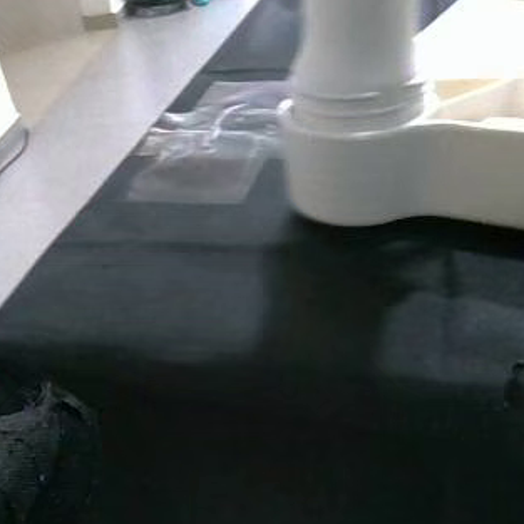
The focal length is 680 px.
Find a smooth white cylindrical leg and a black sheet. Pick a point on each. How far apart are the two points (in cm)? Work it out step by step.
Smooth white cylindrical leg: pixel (354, 72), depth ≈ 23.7 cm
Black sheet: pixel (290, 375), depth ≈ 21.1 cm
Difference in the image plane ≈ 10.7 cm
Depth difference = 23.7 - 21.1 = 2.6 cm
Straight-line distance = √(difference in the image plane² + depth difference²) = √(10.7² + 2.6²) = 11.0 cm
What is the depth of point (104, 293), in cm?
25.0
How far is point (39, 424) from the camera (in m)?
0.085
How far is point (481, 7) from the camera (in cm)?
37.8
